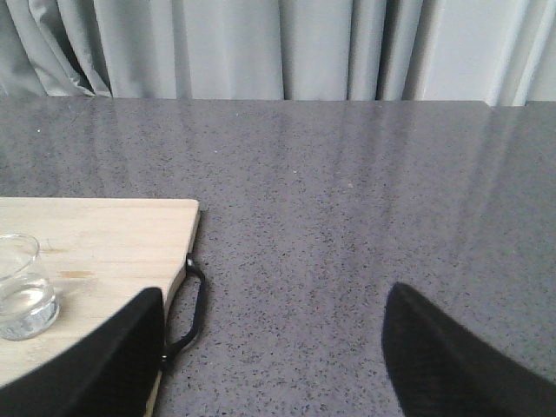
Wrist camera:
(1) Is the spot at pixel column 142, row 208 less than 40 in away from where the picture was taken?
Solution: yes
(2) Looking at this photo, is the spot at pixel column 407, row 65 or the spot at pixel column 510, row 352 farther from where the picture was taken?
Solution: the spot at pixel column 407, row 65
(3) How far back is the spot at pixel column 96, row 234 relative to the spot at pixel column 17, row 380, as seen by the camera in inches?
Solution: about 13.1 in
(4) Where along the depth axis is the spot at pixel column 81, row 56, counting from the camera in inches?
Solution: about 27.1 in
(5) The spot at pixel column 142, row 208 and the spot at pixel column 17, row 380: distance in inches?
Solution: about 15.1 in
